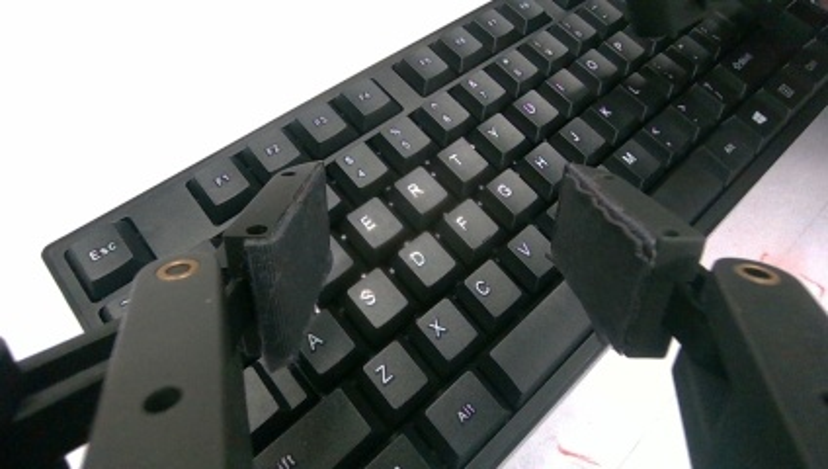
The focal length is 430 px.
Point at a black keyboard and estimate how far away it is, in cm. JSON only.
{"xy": [452, 344], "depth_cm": 11.7}
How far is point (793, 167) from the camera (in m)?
0.183
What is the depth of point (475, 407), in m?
0.112
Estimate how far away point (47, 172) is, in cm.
14.9
